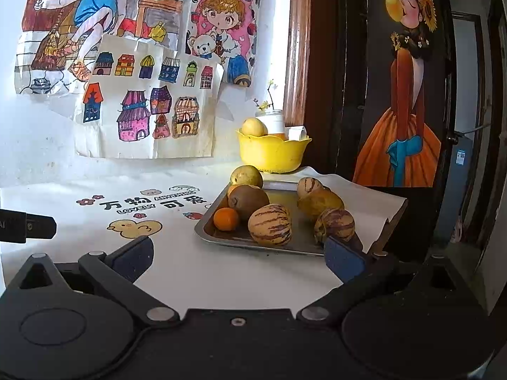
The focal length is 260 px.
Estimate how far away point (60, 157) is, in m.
0.443
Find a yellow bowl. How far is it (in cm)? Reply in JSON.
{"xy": [273, 152], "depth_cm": 65.5}
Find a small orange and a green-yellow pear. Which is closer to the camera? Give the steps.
Small orange: at (226, 219), depth ~ 33.7 cm
Green-yellow pear: at (245, 176), depth ~ 49.0 cm
Comparison: 33.7 < 49.0
Closer to the camera: small orange
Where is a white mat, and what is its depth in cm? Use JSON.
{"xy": [172, 262], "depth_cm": 25.5}
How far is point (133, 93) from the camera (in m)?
0.523
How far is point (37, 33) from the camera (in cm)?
33.2
